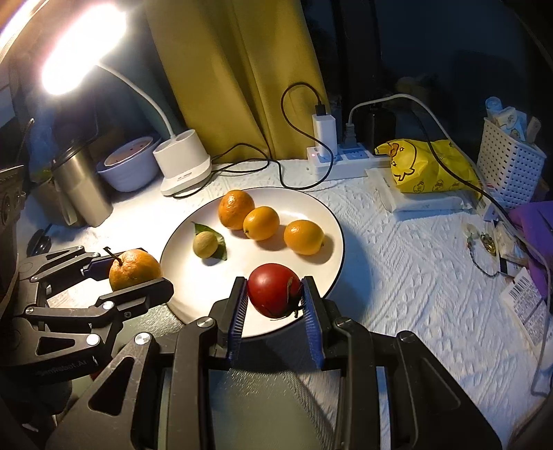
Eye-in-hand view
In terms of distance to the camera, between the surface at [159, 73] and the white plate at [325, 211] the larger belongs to the surface at [159, 73].
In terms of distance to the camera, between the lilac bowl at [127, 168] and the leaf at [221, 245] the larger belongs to the lilac bowl.
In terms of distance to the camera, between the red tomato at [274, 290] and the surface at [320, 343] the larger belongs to the red tomato at [274, 290].
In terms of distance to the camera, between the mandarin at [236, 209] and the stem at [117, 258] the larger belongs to the mandarin.
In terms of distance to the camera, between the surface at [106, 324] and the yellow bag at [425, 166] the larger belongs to the yellow bag at [425, 166].
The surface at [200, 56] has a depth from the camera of 23cm.
